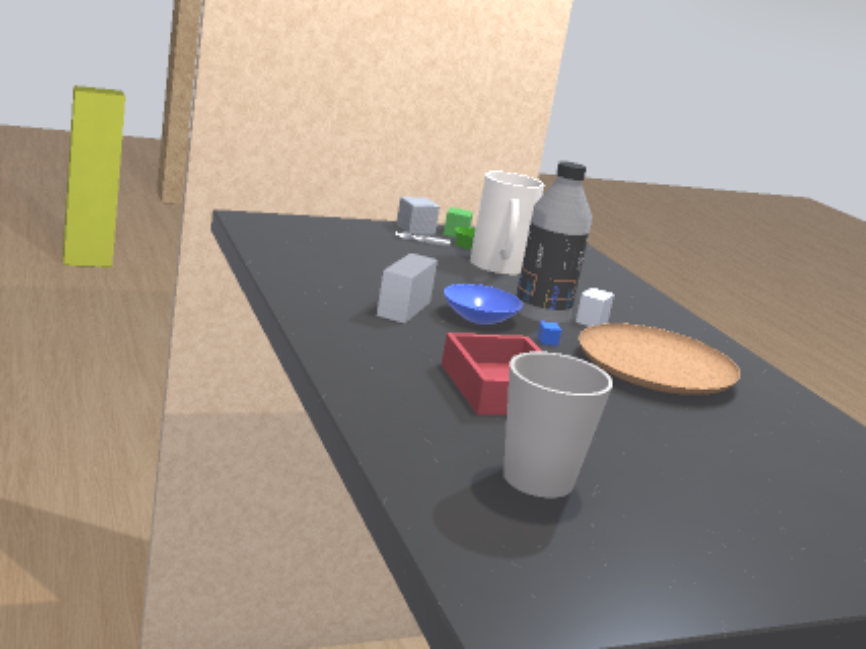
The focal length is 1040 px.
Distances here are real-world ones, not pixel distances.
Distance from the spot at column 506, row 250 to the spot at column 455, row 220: 0.174 m
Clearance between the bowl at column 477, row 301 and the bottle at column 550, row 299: 0.016 m
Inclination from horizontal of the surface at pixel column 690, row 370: 0°
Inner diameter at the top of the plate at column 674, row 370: 0.158 m
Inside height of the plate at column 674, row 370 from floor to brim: 0.013 m
